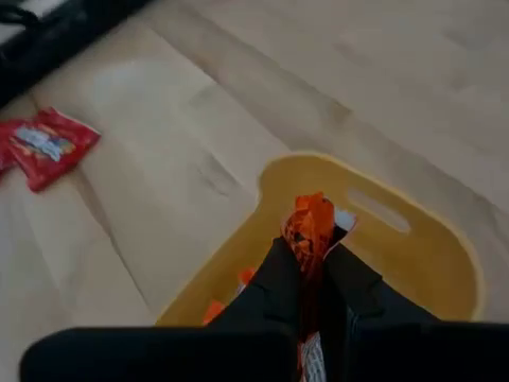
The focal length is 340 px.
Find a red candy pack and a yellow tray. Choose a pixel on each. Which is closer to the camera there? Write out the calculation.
Red candy pack: at (52, 139), depth ≈ 28.5 cm
Yellow tray: at (422, 256), depth ≈ 15.2 cm
Depths: 15.2 < 28.5
Closer to the camera: yellow tray
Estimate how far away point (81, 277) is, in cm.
22.8
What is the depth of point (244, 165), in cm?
23.8
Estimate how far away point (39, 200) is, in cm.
27.2
